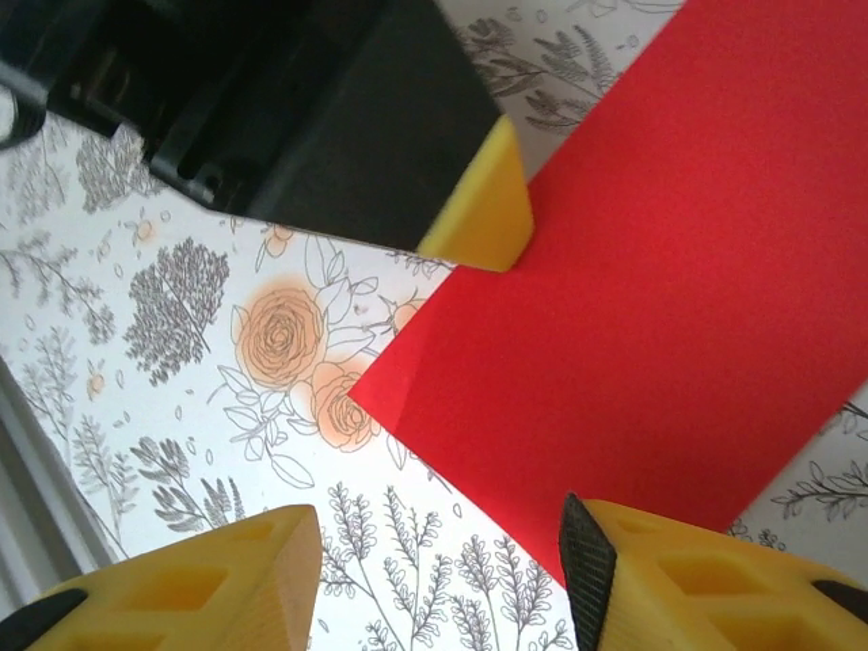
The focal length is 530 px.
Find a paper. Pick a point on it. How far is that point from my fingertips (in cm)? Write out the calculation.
Where the fingertips would meet: at (444, 526), depth ≈ 9.3 cm
Paper: at (651, 300), depth ≈ 14.6 cm
Forward = object depth - fingertip depth = 14.6 - 9.3 = 5.3 cm
Right of the fingertips ≈ 5.8 cm
Down from the fingertips ≈ -4.2 cm
Distance = √(forward² + right² + down²) = √(5.3² + 5.8² + (-4.2)²) = 8.9 cm
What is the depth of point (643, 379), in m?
0.144
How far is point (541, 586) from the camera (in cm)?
14.9
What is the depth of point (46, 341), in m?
0.256
